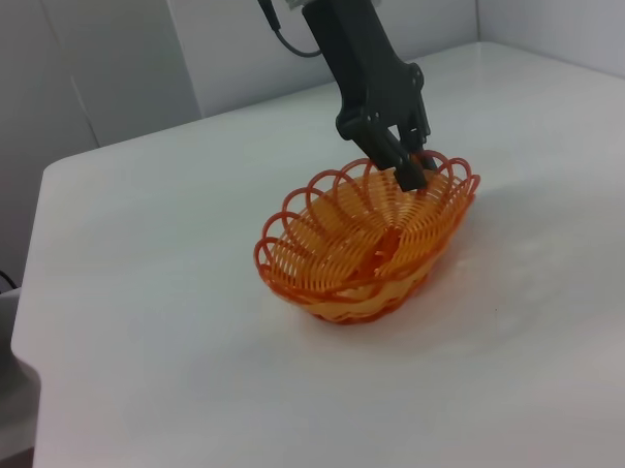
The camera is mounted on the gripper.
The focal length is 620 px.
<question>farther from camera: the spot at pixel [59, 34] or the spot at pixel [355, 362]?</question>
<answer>the spot at pixel [59, 34]</answer>
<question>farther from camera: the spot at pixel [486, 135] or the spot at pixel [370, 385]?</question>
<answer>the spot at pixel [486, 135]</answer>
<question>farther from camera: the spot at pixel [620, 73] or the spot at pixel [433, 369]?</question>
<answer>the spot at pixel [620, 73]</answer>
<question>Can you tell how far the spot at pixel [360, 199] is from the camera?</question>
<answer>0.452 m</answer>
